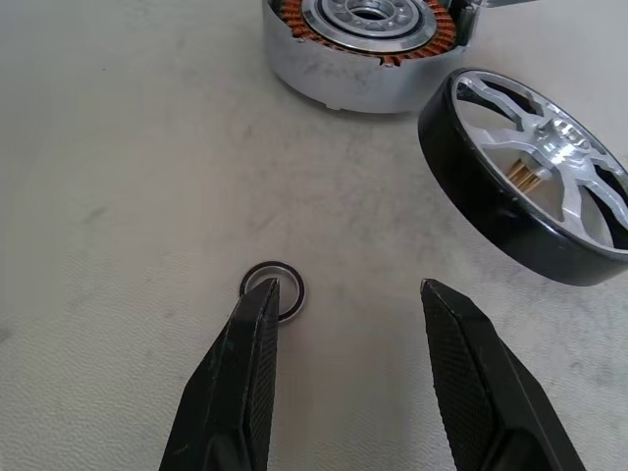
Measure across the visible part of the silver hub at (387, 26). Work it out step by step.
True size: about 5.6 cm
Endpoints: (311, 26), (436, 26)
Size in the image = 436 - 311 = 125 px
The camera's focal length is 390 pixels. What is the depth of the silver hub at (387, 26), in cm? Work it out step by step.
Depth = focal length * true size / size in the image = 390 * 5.6 / 125 = 17.5 cm
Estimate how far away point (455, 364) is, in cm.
7.6
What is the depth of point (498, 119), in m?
0.163
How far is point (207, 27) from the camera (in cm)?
19.4
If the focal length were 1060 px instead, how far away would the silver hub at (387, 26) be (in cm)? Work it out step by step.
Depth = focal length * true size / size in the image = 1060 * 5.6 / 125 = 47.5 cm
